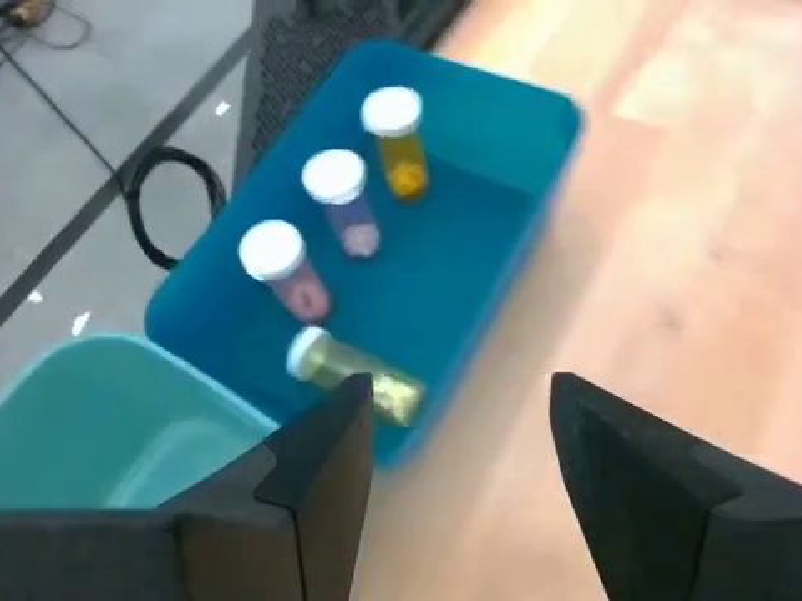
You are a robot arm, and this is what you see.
What lateral direction should the gripper take to approach the bottle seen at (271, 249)? -> left
The teal bin seen at (116, 426) stays where it is. Does the white cap seen at (395, 102) need to be moved left or right to reach it? -> left
is the blue bin seen at (420, 294) close enough for the fingertips if they can only reach 0.4m? -> Yes
Which is it in the photo: is the white cap seen at (395, 102) up or down from the bottle? -> up
If the teal bin seen at (116, 426) were slid to the blue bin seen at (420, 294), which way would it move in the image, down or up? -> up
